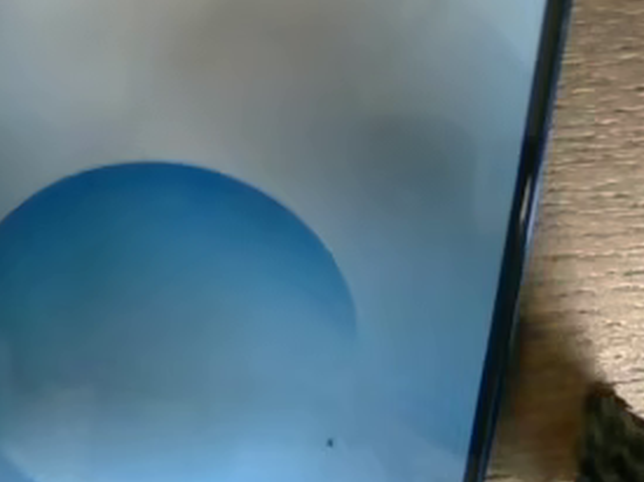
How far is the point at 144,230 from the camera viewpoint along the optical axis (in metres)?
0.08

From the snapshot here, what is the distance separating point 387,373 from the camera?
0.09 metres

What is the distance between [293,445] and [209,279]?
0.02 meters

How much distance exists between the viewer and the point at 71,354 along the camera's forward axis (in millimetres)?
81

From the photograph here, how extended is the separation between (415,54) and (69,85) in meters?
0.03

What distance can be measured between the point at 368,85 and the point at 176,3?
0.02 meters

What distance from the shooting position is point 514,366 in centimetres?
10.1

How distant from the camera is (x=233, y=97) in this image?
0.240 feet

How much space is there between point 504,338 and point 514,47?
33 mm

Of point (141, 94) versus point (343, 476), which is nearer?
point (141, 94)

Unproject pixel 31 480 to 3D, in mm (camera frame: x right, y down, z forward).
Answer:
(-34, 28, 87)

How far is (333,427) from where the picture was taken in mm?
89

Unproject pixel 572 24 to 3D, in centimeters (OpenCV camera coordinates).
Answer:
(2.7, -2.3, 8.4)

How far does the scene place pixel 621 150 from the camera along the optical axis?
0.09 metres

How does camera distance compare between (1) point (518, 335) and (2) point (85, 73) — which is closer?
(2) point (85, 73)

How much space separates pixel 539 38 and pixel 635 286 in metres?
0.04

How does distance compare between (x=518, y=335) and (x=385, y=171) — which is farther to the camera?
(x=518, y=335)

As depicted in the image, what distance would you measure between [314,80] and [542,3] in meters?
0.02

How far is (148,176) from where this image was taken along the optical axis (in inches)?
2.95

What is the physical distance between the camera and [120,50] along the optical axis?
0.229 feet

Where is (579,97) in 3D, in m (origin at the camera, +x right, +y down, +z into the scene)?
(0.028, -0.016, 0.088)
